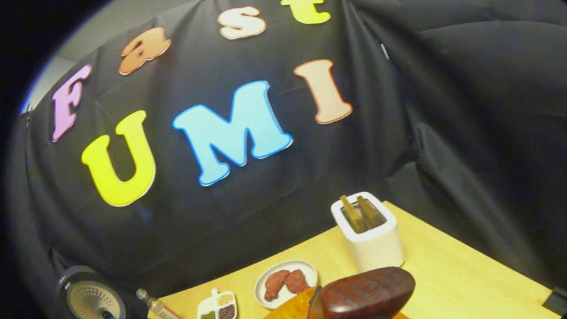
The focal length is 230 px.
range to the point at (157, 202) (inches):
27.8
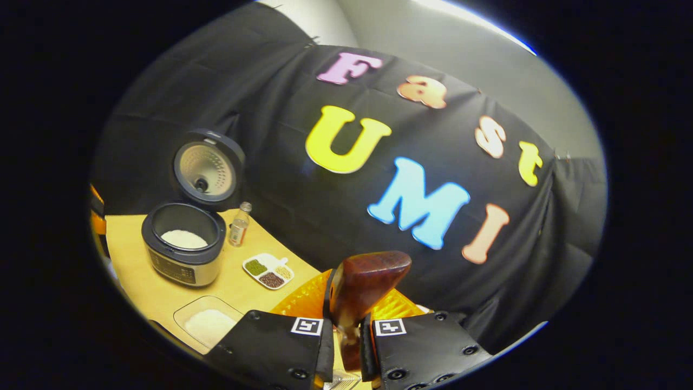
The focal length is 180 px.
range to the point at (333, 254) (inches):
27.4
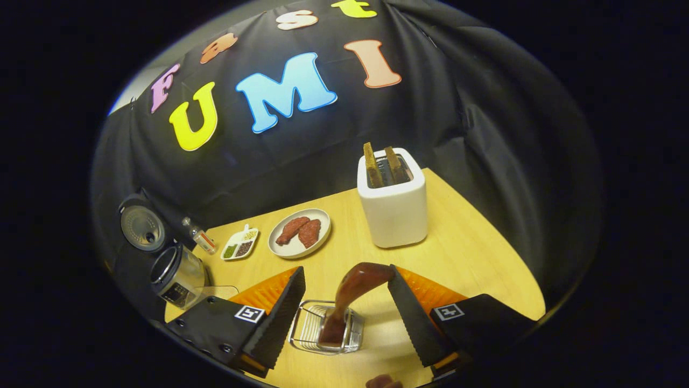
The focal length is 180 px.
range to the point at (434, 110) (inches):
23.3
